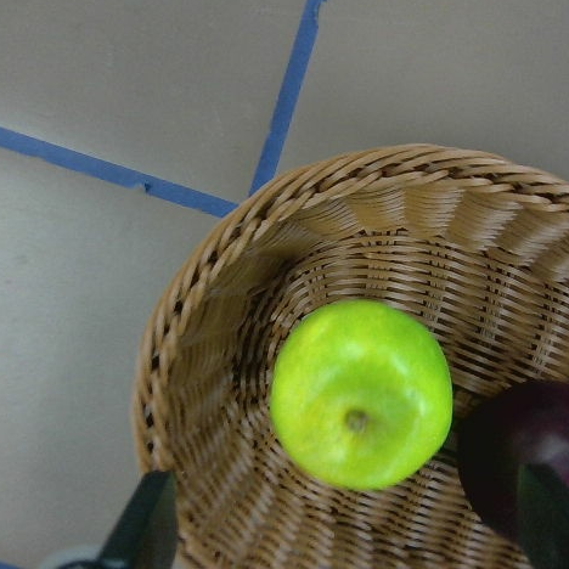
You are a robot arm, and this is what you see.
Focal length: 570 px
What forward distance along the gripper's axis separates the fingertips from the apple at (362, 389)?
6.8 cm.
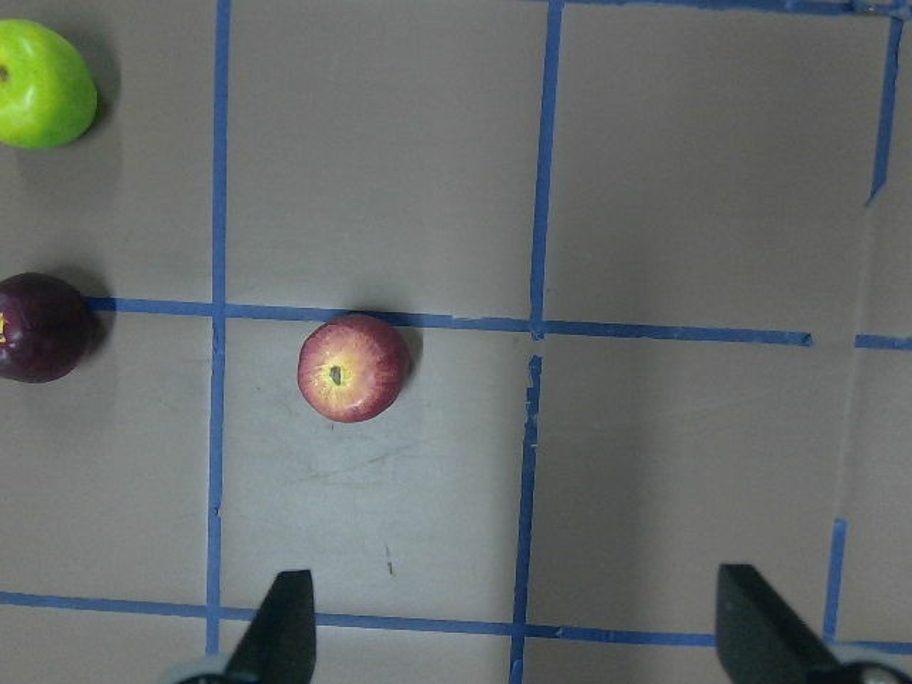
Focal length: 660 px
What forward distance along the gripper's axis separates the fingertips from the red apple at (46, 319)?
29.1 cm.
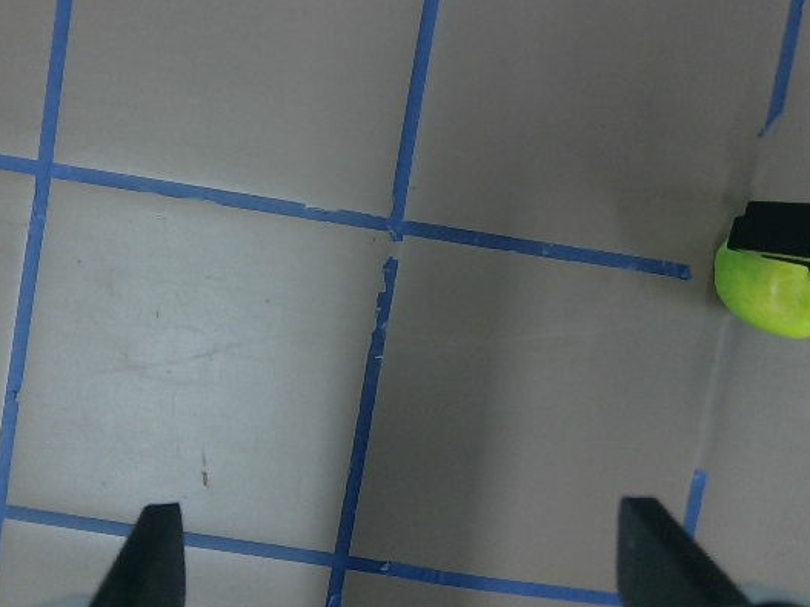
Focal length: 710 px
What forward distance along the gripper's axis separates the fingertips from the apple?
27.7 cm.
